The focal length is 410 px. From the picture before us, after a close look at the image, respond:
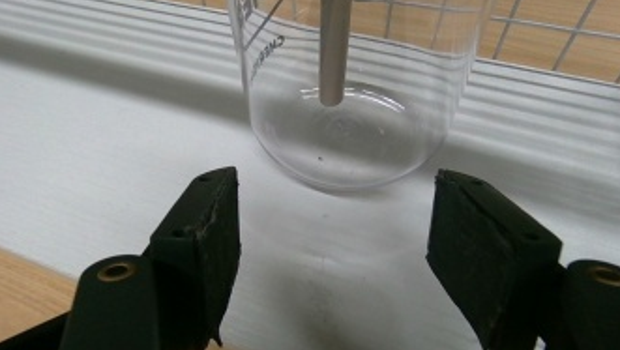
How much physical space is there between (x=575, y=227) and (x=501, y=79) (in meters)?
0.075

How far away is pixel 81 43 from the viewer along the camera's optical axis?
0.680ft

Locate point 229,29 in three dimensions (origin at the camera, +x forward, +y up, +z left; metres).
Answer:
(0.209, 0.075, 0.041)

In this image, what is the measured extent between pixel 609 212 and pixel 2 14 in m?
0.308

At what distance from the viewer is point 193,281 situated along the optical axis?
0.074m

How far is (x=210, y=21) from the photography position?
0.214 metres

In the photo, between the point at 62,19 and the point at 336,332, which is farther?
the point at 62,19

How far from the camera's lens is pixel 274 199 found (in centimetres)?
14.4

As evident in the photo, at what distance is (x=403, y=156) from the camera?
13.3 centimetres

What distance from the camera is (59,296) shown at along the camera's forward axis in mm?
141

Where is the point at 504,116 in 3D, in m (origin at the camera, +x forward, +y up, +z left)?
(0.166, 0.023, -0.079)

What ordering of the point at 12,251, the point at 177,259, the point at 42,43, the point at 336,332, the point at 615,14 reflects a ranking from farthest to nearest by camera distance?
1. the point at 615,14
2. the point at 42,43
3. the point at 12,251
4. the point at 336,332
5. the point at 177,259

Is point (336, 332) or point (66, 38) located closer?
point (336, 332)

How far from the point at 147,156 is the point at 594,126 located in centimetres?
17.6

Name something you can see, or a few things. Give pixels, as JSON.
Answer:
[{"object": "clear glass beaker", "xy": [347, 103]}]

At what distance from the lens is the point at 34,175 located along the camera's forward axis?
155 mm

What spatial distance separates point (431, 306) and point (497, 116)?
8.8 centimetres

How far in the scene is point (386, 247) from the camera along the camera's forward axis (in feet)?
0.428
